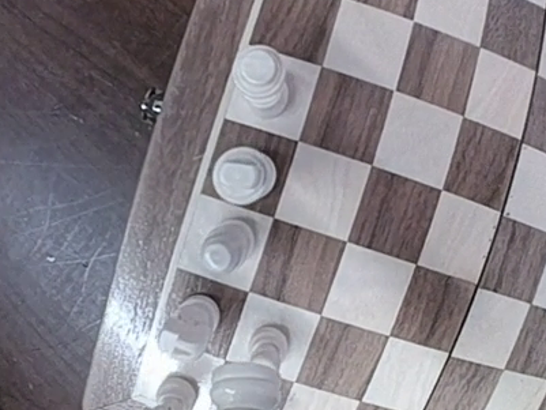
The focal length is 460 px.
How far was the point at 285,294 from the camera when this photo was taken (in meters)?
0.178

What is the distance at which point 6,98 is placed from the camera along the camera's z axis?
7.94 inches

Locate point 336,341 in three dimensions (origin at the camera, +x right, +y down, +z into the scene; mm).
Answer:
(26, 54, 178)

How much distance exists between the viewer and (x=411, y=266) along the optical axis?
17.6cm

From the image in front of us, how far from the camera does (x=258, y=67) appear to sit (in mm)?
127

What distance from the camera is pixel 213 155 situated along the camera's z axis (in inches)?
6.94

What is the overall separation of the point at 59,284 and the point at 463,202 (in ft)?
0.612

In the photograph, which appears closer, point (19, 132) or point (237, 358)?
point (237, 358)

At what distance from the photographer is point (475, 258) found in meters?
0.175

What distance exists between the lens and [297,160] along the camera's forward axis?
17.5cm

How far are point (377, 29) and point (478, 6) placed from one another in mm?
47

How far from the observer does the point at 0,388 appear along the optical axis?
211 mm

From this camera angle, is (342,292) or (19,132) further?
(19,132)

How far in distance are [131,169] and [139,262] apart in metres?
0.046

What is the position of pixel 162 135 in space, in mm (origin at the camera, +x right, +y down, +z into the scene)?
(-43, -27, 177)

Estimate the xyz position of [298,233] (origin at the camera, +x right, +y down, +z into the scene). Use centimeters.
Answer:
(1.0, 1.1, 17.7)

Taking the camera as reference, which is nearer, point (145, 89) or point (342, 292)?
point (342, 292)

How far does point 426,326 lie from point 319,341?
4.4 centimetres

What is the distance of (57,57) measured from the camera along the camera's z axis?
0.200m

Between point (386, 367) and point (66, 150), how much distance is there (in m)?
0.173

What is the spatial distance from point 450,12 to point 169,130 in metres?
0.124
